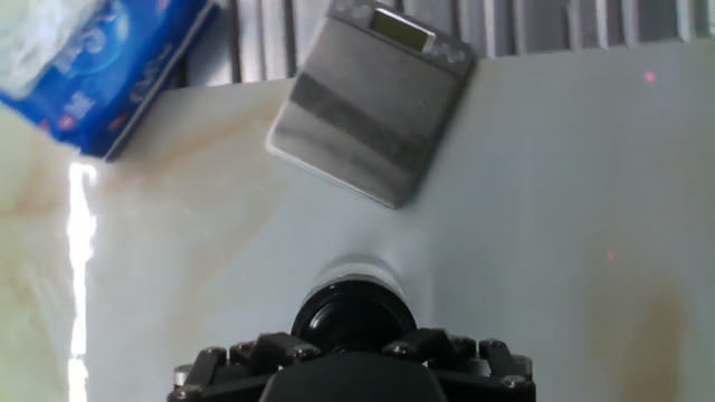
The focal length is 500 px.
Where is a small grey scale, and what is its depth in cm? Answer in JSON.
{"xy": [361, 122], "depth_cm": 34.5}
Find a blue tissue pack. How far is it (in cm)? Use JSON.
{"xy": [97, 88], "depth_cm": 31.8}
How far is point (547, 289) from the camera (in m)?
0.356
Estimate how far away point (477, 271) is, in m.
0.357
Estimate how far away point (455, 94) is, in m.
0.347
